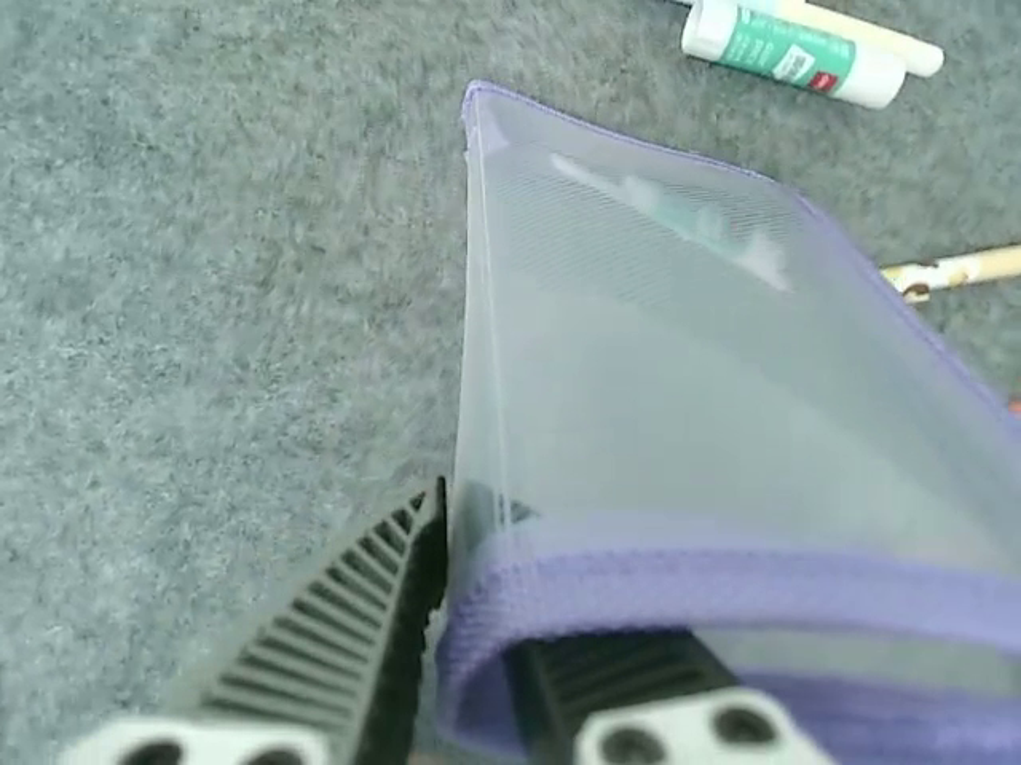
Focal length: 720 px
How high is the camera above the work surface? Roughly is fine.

The camera is at 25 cm.

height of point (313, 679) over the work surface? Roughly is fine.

It's 17 cm up.

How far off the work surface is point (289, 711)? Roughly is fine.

Its height is 17 cm.

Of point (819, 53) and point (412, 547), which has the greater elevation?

Point (412, 547) is higher.

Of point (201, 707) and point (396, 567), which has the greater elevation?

Point (201, 707) is higher.

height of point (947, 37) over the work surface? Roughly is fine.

Its height is 0 cm.

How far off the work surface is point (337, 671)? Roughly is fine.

It's 17 cm up.

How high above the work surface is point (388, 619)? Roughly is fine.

It's 16 cm up.

